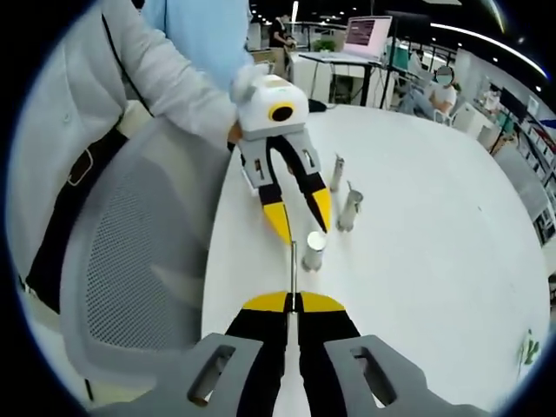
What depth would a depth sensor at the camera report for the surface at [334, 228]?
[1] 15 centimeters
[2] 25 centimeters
[2]
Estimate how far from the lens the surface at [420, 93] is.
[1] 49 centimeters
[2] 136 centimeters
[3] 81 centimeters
[2]
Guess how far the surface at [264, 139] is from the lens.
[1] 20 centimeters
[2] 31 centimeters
[1]
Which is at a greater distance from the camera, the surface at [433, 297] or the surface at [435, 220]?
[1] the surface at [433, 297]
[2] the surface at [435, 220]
[2]
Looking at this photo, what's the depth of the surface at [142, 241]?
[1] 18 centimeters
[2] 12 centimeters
[1]
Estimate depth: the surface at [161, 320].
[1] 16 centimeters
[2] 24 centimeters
[1]
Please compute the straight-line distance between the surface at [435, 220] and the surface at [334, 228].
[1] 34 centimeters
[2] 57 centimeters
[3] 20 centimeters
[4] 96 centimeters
[3]
